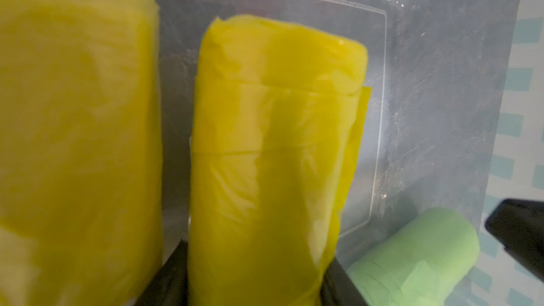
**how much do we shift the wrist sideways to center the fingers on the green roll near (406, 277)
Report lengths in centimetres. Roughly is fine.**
From here, 11 cm to the right.

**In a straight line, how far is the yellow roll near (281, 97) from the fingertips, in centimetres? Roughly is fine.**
7 cm.

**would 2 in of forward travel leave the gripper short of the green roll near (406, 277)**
Nope

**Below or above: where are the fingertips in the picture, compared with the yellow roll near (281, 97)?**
In the picture, the fingertips are below the yellow roll near (281, 97).

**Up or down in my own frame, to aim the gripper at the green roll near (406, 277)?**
Move the gripper down.

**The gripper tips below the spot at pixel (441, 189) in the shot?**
Yep.

